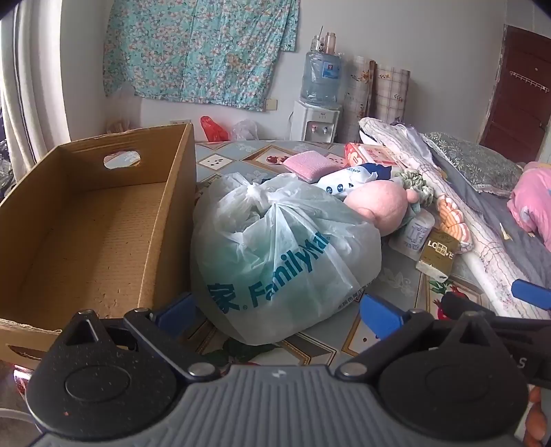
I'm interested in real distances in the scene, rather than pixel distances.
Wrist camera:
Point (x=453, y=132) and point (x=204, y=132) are 222.6 centimeters apart.
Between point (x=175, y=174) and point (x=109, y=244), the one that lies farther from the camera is point (x=109, y=244).
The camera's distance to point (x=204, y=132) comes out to 169.3 centimeters.
